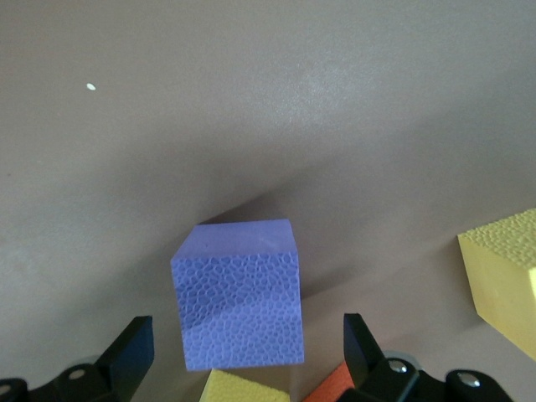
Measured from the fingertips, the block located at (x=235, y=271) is 28 mm away.
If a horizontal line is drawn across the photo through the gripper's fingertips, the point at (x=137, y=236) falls above it.
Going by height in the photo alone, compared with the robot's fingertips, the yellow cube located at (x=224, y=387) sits lower.
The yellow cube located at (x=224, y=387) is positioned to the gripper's left.
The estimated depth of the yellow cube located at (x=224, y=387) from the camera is 220 mm.
